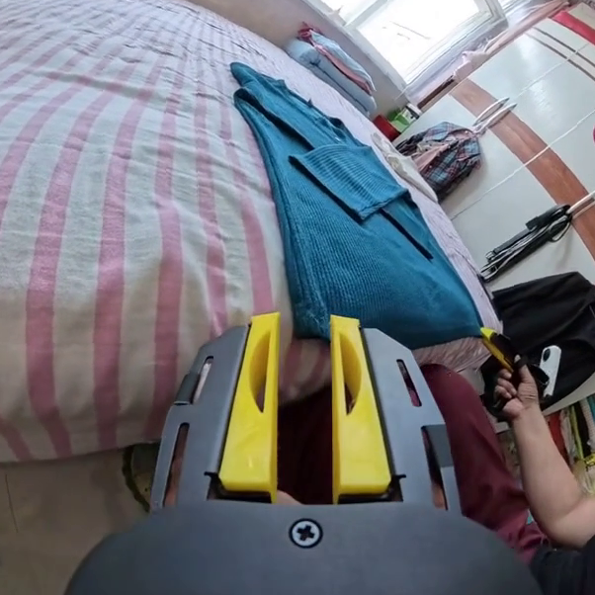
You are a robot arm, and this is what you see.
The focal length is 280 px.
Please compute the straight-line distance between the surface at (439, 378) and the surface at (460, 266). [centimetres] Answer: 67.5 centimetres
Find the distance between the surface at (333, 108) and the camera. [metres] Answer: 1.251 metres
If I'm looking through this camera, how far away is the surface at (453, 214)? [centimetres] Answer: 240.7 centimetres
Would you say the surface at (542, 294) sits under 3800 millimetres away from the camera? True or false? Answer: True
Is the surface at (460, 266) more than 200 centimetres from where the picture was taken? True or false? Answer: False
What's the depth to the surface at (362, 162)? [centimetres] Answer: 81.1 centimetres
